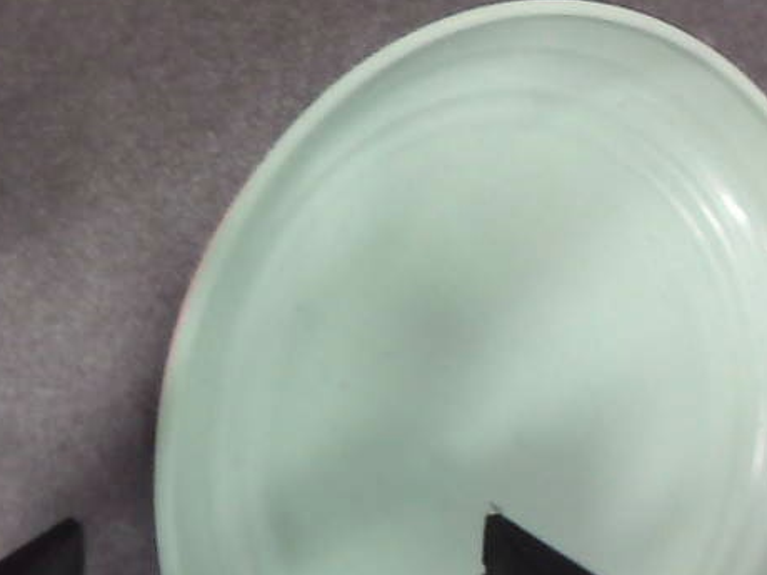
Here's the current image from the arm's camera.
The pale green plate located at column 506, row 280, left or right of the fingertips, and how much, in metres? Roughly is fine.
right: 0.06
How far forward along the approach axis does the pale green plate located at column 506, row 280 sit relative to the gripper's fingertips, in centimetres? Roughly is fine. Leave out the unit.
10
